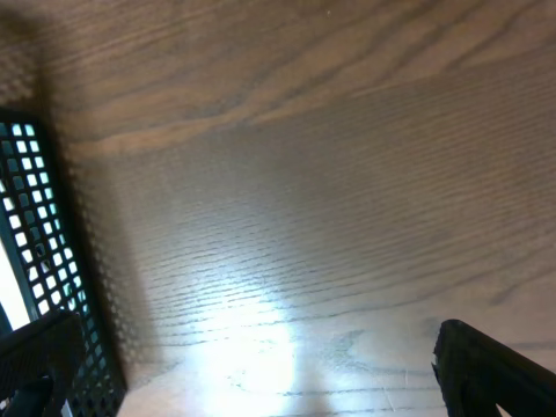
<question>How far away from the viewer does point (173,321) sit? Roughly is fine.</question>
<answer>Approx. 32 cm</answer>
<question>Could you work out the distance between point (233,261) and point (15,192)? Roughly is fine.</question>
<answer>Approx. 16 cm</answer>
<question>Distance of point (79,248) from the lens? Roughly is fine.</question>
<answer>Approx. 31 cm</answer>
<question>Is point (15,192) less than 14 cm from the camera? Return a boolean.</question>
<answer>False</answer>
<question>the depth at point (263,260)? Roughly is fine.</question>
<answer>Approx. 30 cm</answer>
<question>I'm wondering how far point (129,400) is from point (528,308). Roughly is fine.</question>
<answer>Approx. 35 cm</answer>
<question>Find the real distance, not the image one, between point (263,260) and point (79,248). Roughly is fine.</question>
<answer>Approx. 16 cm</answer>
